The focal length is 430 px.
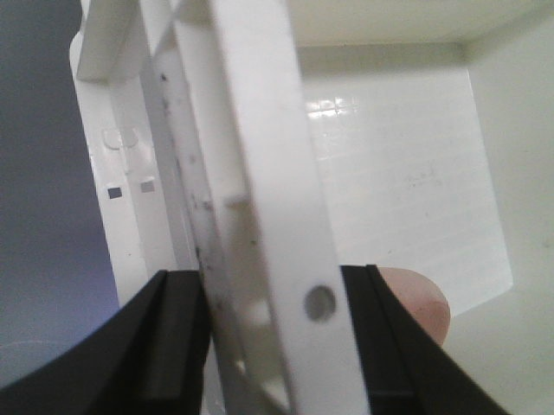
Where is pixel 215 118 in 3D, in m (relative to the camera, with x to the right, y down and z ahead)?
(-0.010, -0.014, 0.086)

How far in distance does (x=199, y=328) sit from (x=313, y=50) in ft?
1.017

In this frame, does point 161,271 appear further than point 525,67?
No

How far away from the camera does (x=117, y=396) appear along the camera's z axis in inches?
2.72

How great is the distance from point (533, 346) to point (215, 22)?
0.361 meters

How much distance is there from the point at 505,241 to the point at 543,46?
182 millimetres

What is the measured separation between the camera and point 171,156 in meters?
0.159

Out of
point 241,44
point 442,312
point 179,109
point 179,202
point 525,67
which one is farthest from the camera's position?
point 525,67

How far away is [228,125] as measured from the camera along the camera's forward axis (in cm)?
8.7

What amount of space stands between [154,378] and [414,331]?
0.159ft

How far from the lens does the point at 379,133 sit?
0.373 meters

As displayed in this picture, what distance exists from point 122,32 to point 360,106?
228 mm

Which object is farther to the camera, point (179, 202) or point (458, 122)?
point (458, 122)

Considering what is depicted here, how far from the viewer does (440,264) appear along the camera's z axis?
37.9cm

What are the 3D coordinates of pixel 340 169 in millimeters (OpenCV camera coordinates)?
(61, -15, 350)

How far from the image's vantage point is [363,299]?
90 mm

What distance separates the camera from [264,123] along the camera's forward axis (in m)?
0.070

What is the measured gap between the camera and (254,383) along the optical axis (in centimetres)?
8.9

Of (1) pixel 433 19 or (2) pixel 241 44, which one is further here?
(1) pixel 433 19

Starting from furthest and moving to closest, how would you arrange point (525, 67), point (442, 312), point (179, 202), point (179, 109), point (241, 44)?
1. point (525, 67)
2. point (442, 312)
3. point (179, 202)
4. point (179, 109)
5. point (241, 44)

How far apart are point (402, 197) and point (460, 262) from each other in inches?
3.36

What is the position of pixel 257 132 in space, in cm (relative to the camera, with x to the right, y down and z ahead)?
(-0.2, -0.9, 7.0)

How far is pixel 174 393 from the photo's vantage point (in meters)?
0.070
